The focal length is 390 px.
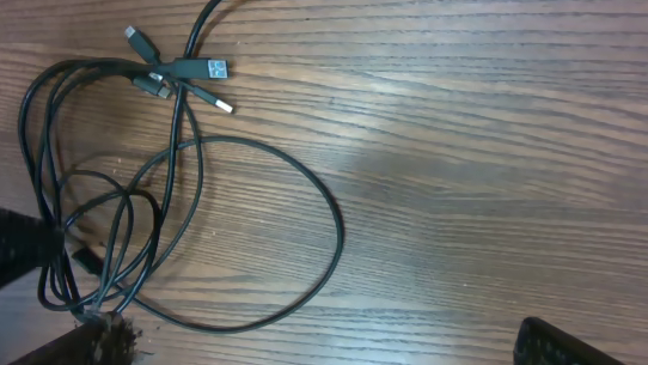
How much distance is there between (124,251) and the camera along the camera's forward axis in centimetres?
32.9

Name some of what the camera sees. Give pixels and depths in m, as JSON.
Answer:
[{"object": "table", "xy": [488, 158], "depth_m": 0.259}]

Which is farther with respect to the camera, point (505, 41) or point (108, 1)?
point (108, 1)

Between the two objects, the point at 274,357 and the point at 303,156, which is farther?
the point at 274,357

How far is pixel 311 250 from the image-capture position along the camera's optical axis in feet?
0.977

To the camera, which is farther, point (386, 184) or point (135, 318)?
point (135, 318)

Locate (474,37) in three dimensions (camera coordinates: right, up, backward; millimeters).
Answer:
(96, 93, -248)

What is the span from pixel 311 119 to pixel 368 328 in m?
0.166

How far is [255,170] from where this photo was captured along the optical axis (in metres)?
0.296

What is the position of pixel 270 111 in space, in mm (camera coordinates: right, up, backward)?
(-39, 51, -285)

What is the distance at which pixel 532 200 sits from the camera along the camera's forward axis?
25.8 centimetres

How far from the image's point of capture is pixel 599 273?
10.09 inches

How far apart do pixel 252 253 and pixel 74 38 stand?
0.220 meters

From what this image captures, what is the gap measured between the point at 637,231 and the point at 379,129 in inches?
7.13

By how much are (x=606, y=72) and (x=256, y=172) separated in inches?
9.48

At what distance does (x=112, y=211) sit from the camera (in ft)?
1.081

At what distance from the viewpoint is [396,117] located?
26.7 centimetres

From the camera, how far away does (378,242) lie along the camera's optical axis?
0.285 meters
